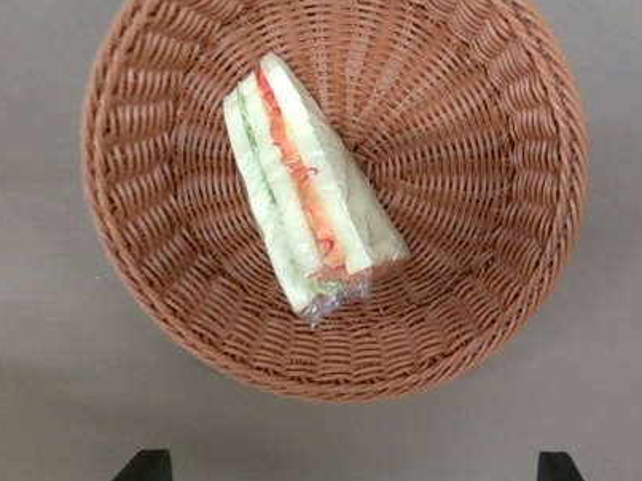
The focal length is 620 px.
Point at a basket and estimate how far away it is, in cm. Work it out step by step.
Position in the image: (505, 62)
Edges: (82, 151), (587, 151)
Apparent span = 587 - 82 = 505 px
Actual span: about 28.6 cm
Depth = focal length * actual span / apparent span = 620 * 28.6 / 505 = 35.1 cm
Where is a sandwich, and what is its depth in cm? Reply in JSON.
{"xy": [309, 188], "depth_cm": 31.6}
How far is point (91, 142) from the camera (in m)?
0.349
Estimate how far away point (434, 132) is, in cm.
38.4
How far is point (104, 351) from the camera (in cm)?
45.8
